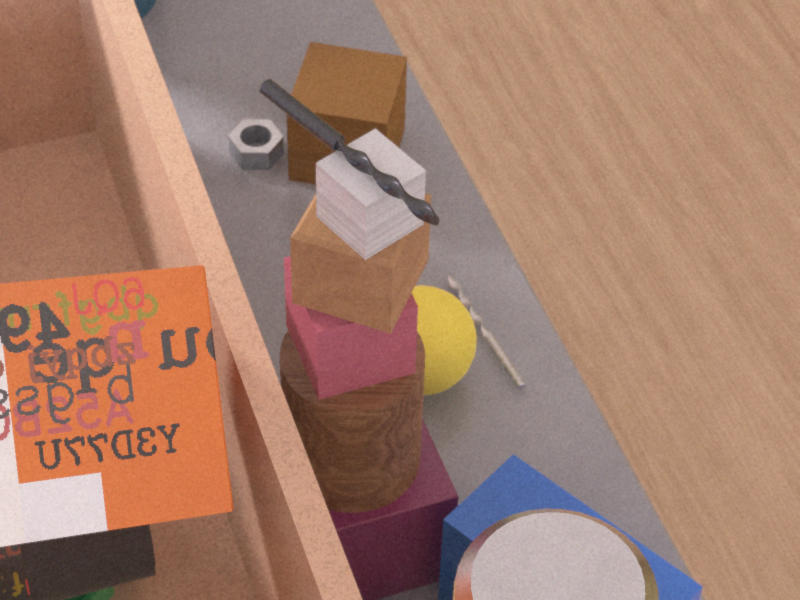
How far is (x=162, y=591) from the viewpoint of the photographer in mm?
646

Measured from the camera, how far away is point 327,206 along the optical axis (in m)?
0.534

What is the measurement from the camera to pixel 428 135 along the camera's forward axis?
79.8 centimetres

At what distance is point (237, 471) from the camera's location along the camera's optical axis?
61.3 cm

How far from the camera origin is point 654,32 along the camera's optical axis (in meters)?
1.942

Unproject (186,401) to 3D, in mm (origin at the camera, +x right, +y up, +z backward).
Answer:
(-59, -28, -532)

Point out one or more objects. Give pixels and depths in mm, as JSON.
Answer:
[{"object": "cube", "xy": [364, 199], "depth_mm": 518}]

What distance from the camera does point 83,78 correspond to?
0.769 m

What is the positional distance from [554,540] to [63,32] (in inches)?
13.42

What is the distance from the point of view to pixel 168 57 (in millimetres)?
827

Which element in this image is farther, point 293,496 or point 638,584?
point 293,496

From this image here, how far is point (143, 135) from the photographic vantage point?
0.645 metres

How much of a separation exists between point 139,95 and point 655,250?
115.3cm

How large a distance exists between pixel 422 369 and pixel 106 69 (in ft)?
0.640

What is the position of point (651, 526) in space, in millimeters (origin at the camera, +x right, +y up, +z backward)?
(87, -79, -671)

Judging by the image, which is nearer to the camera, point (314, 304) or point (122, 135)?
point (314, 304)

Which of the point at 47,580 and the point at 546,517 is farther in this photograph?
the point at 47,580

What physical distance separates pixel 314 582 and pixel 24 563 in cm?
12.1
